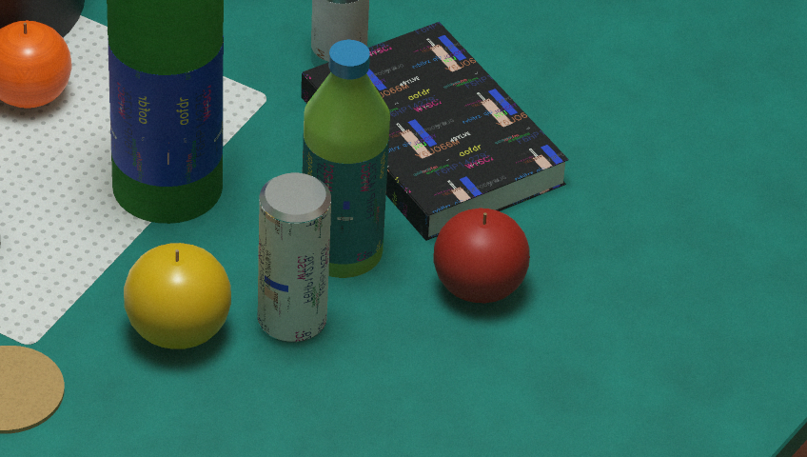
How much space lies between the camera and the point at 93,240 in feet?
7.884

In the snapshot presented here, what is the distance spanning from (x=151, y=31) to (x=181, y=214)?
0.190 m

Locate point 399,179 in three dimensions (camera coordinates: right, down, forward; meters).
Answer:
(-0.003, -0.039, 2.429)

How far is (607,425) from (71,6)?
2.007 feet

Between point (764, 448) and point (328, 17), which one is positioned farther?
point (328, 17)

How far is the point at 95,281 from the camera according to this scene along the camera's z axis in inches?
93.35

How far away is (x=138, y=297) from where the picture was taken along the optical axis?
89.81 inches

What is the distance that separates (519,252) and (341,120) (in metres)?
0.176

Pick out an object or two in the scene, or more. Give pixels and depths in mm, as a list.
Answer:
- book (451, 131): 2472 mm

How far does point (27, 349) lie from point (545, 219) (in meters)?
0.430

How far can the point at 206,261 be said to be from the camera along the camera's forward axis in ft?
7.522

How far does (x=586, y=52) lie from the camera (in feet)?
8.505

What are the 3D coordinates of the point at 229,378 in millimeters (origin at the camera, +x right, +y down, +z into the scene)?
(-130, 112, 2304)

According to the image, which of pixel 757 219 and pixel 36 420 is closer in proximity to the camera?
pixel 36 420

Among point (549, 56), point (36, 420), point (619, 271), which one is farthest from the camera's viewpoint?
point (549, 56)

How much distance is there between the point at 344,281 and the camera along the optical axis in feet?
7.819

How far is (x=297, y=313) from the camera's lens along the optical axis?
230.7 cm

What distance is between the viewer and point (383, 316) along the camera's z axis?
2.357m
